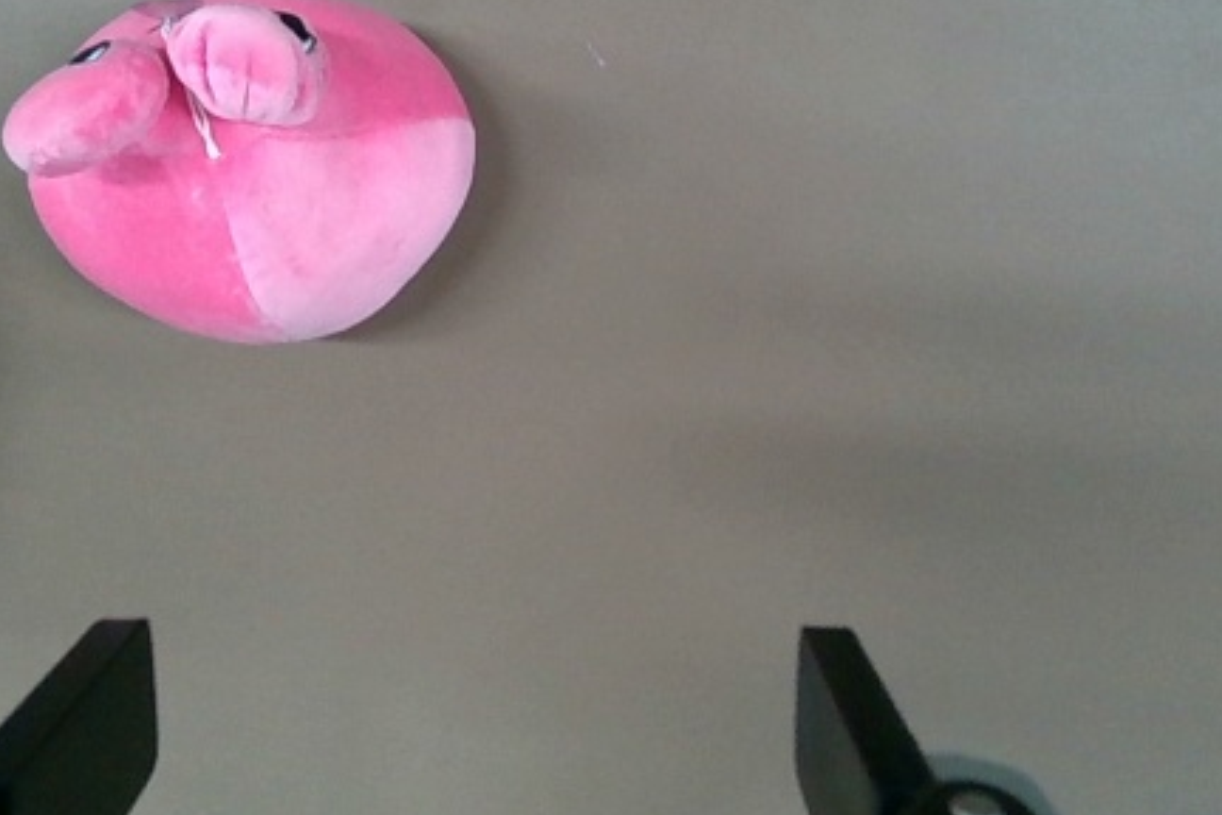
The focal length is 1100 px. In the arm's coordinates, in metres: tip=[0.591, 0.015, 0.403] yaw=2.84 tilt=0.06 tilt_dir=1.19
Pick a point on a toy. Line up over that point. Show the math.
Toy: pixel (250, 154)
Going straight down, the gripper lands at: (536, 235)
Gap right in the picture: about -0.103 m
Gap up in the picture: about 0.055 m
Picture right, in the arm's axes = (cos(yaw), sin(yaw)) = (cos(2.84), sin(2.84)) = (-0.955, 0.297)
Picture up, in the arm's axes = (-sin(yaw), cos(yaw)) = (-0.297, -0.955)
Move = gap right * picture right + gap up * picture up = -0.103 * (-0.955, 0.297) + 0.055 * (-0.297, -0.955) = (0.082, -0.083) m
Target = tip + move = (0.591, 0.015) + (0.082, -0.083) = (0.673, -0.068) m
Length of the move = sqrt(0.082^2 + (-0.083)^2) = 0.117 m
Lined up to begin with (within 0.02 m)? 0.117 >= 0.02, so no
